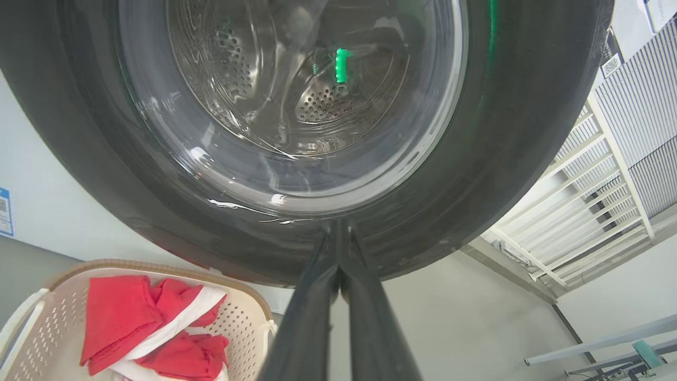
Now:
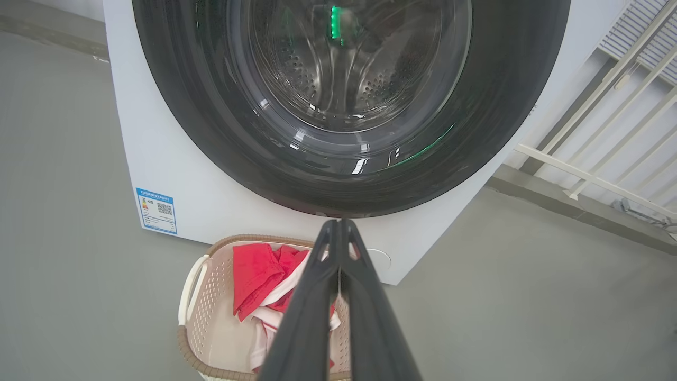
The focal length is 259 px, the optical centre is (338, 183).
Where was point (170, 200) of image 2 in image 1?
[5, 193]
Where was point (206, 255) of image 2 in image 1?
[45, 289]
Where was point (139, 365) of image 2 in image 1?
out of view
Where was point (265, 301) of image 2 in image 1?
[130, 355]
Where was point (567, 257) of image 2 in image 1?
[454, 289]
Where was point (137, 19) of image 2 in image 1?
out of view
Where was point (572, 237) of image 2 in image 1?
[460, 269]
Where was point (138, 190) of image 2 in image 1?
out of view
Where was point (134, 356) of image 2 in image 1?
out of view
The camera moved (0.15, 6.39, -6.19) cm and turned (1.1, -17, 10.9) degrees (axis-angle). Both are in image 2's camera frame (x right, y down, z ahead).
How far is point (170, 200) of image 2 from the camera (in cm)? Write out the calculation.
In image 1: (5, 193)
Lens distortion: too large to triangulate
Depth ≈ 49.5 cm
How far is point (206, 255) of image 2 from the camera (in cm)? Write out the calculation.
In image 1: (45, 289)
Lens distortion: too large to triangulate
Depth ≈ 42.5 cm
